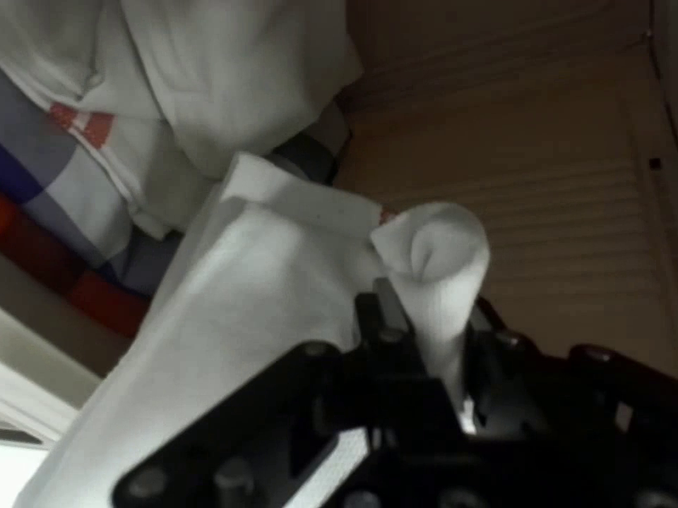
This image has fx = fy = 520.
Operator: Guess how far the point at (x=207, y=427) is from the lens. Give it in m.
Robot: 0.094 metres
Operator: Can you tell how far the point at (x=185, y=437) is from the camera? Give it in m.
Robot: 0.091 metres
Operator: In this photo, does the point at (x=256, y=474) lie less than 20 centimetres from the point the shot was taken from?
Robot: yes
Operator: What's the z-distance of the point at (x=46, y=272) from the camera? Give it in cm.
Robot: 24.4 centimetres
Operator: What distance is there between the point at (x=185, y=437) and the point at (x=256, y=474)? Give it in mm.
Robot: 14 millimetres
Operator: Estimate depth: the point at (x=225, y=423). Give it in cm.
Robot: 9.5 centimetres
